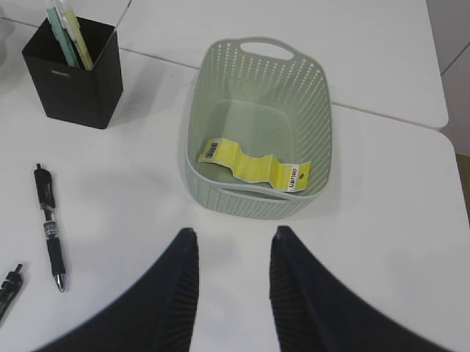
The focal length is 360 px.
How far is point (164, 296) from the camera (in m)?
0.077
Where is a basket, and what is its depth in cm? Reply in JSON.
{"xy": [260, 102], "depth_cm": 51.0}
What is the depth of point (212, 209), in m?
0.408
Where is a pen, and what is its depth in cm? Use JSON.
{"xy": [42, 177], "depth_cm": 39.4}
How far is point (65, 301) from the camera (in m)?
0.342
